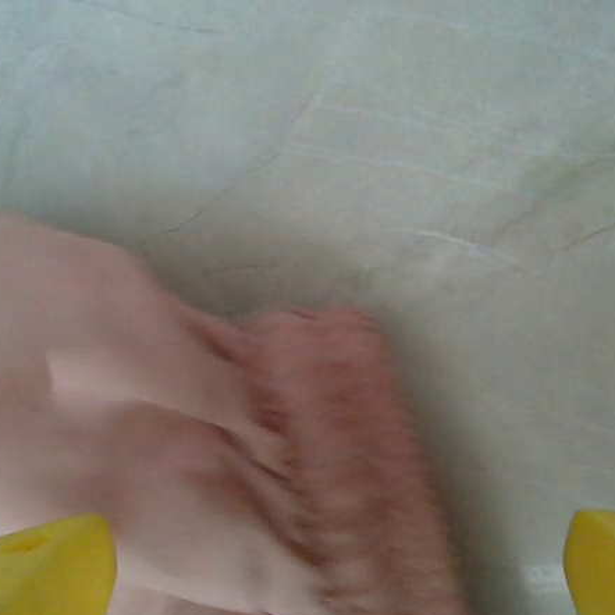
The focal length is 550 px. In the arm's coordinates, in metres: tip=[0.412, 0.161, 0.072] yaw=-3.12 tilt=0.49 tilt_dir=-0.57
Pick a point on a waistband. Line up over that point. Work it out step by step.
Waistband: at (336, 418)
Where the gripper would land: (409, 448)
Error right in the image ≈ -0.015 m
Error up in the image ≈ 0.008 m
Image right, in the arm's axes = (cos(yaw), sin(yaw)) = (cos(-3.12), sin(-3.12)) = (-1.000, -0.022)
Image up, in the arm's axes = (-sin(yaw), cos(yaw)) = (0.022, -1.000)
Move = error right * image right + error up * image up = -0.015 * (-1.000, -0.022) + 0.008 * (0.022, -1.000) = (0.015, -0.008) m
Goal = tip + move = (0.412, 0.161) + (0.015, -0.008) = (0.427, 0.153) m
Length of the move = sqrt(0.015^2 + (-0.008)^2) = 0.017 m
Lined up already (within 0.02 m)? 0.017 < 0.02, so yes
